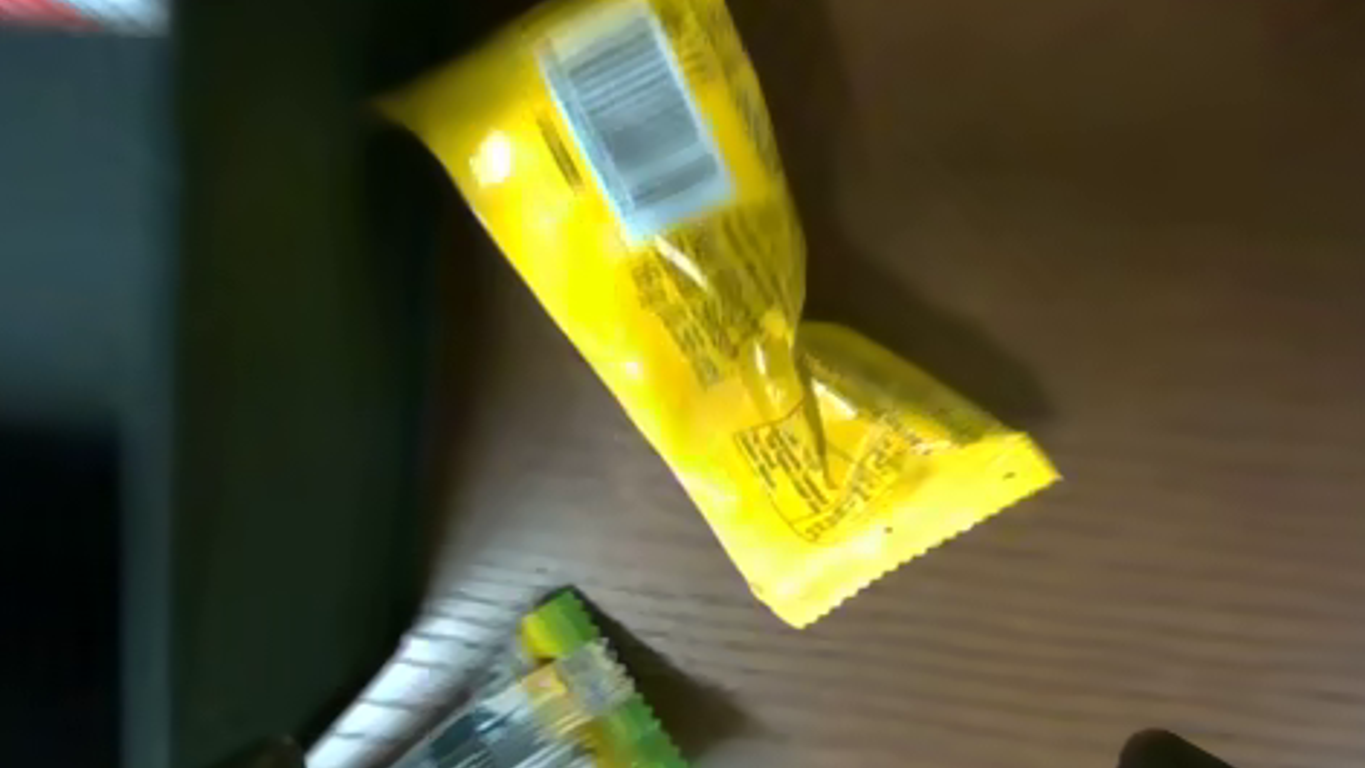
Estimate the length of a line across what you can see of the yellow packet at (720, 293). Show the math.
Physical size ≈ 10.4 cm
Edges: (537, 10), (897, 567)
Apparent size = √((897 − 537)² + (567 − 10)²) = 663 px
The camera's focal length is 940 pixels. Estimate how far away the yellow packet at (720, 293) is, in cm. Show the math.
Distance = focal length × physical size ÷ apparent size = 940 × 10.4 ÷ 663 = 14.7 cm
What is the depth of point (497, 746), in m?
0.167
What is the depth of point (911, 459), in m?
0.152
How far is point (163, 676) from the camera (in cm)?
9.9
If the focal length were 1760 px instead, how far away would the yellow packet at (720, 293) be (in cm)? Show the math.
Distance = focal length × physical size ÷ apparent size = 1760 × 10.4 ÷ 663 = 27.6 cm
